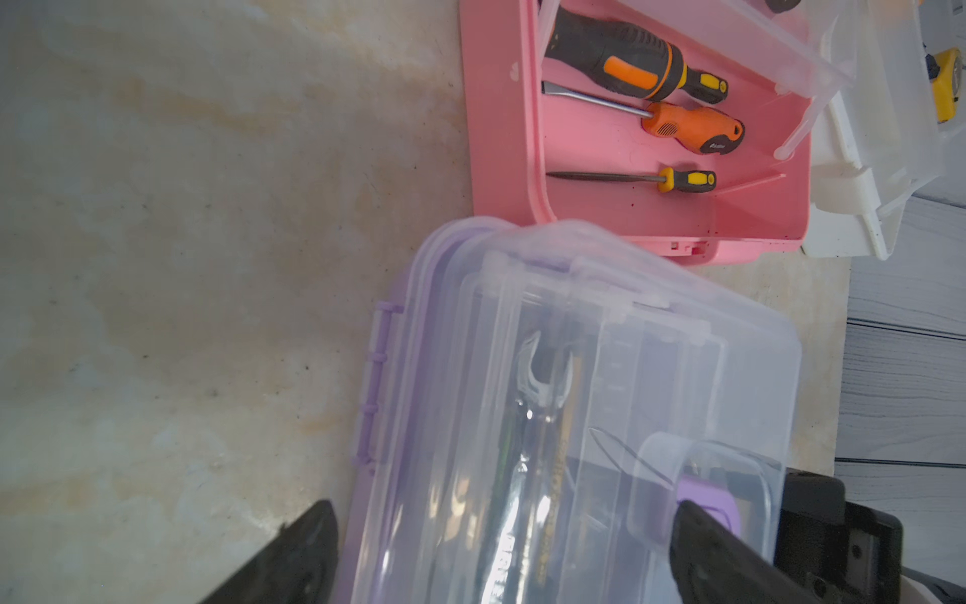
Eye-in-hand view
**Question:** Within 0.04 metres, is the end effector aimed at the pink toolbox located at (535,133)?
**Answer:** No

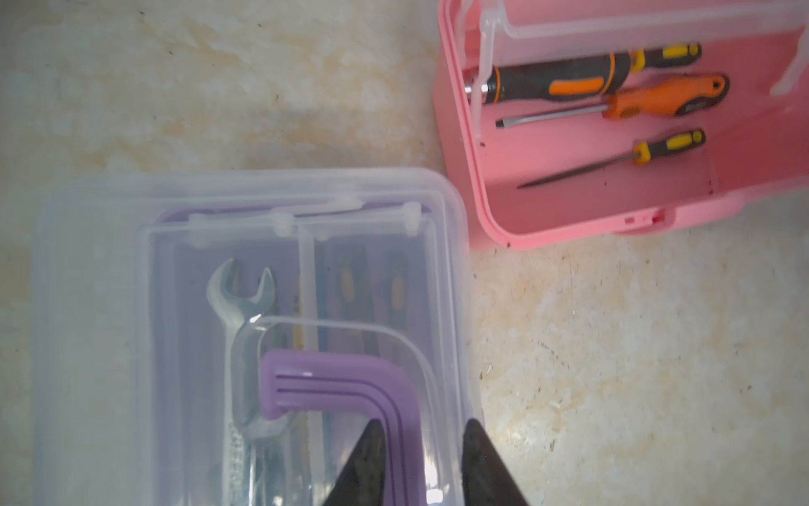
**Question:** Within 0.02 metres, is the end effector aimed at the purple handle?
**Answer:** No

